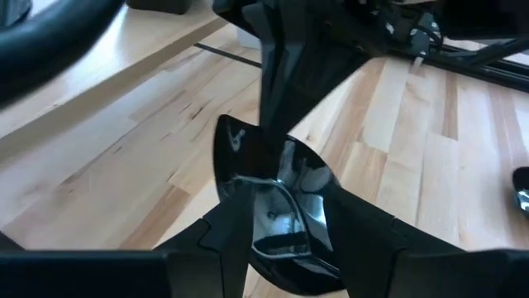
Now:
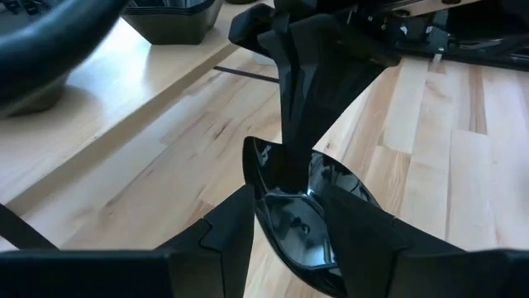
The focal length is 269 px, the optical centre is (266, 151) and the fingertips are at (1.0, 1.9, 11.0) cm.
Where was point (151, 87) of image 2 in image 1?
[126, 55]
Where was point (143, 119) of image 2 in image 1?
[113, 91]
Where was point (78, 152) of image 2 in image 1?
[32, 120]
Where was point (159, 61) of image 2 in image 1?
[137, 28]
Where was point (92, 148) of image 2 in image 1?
[51, 117]
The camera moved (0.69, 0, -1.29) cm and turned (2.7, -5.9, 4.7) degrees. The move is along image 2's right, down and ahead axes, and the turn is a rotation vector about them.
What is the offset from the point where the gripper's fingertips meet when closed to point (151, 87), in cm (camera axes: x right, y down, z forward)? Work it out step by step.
Same point in image 1: (126, 55)
Lens distortion: small
Without the rotation = (126, 55) rotated by (-2.7, 5.9, -4.7) degrees = (155, 83)
Parallax in x = 155 - 151 = 4 px, too small to triangulate
Depth by eye ≈ 21.3 cm
Right of the camera = (x - centre x) * depth / focal length = (151 - 266) * 21.3 / 269 = -9.1 cm
Down from the camera = (y - centre y) * depth / focal length = (87 - 151) * 21.3 / 269 = -5.1 cm
From the fingertips = (right, down, depth) - fingertips = (-9.1, -5.1, 21.3) - (1.0, 1.9, 11.0) = (-10.1, -7.0, 10.3) cm
If I closed now, would that point be between the fingertips? no
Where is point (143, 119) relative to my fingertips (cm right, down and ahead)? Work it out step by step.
Same point in image 1: (113, 91)
Lens distortion: small
Without the rotation = (113, 91) rotated by (-2.7, 5.9, -4.7) degrees = (145, 118)
Parallax in x = 145 - 143 = 2 px, too small to triangulate
Depth by eye ≈ 19.8 cm
Right of the camera = (x - centre x) * depth / focal length = (143 - 266) * 19.8 / 269 = -9.1 cm
Down from the camera = (y - centre y) * depth / focal length = (119 - 151) * 19.8 / 269 = -2.4 cm
From the fingertips = (right, down, depth) - fingertips = (-9.1, -2.4, 19.8) - (1.0, 1.9, 11.0) = (-10.1, -4.3, 8.8) cm
If I closed now, would that point be between the fingertips? no
